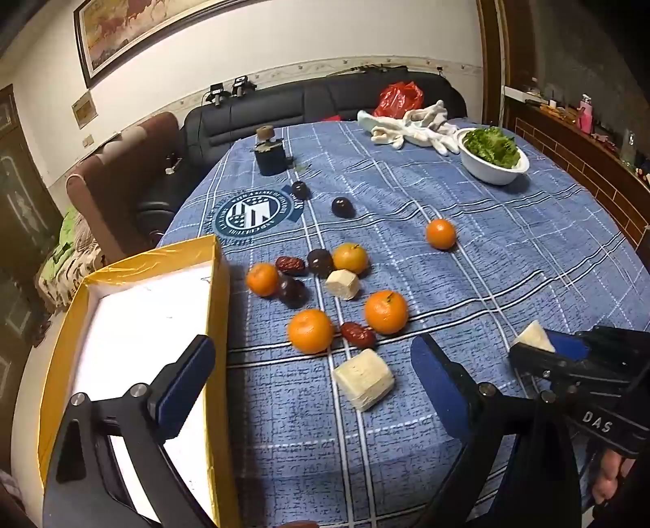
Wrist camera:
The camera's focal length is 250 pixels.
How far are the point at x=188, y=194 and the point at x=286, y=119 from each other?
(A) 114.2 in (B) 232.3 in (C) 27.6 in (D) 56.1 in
C
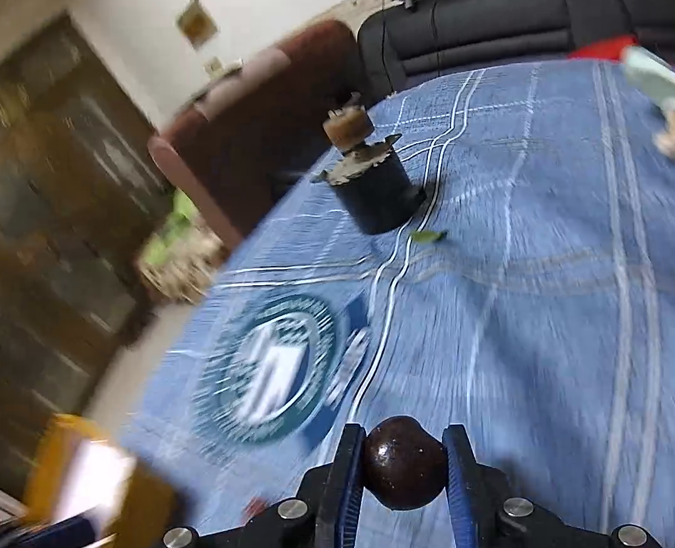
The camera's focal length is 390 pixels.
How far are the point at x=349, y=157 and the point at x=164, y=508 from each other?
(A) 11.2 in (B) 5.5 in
A
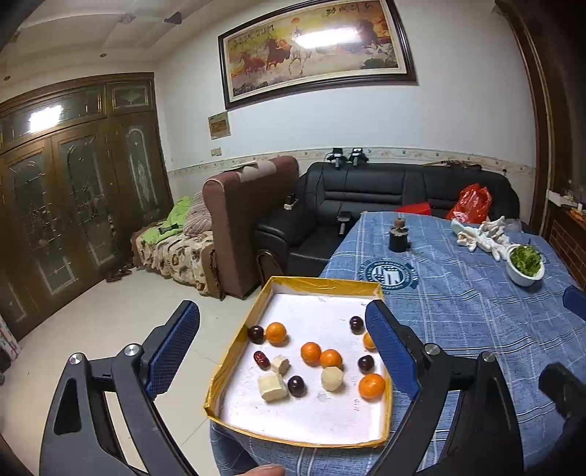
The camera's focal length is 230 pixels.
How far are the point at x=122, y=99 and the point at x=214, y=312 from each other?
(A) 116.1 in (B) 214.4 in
A
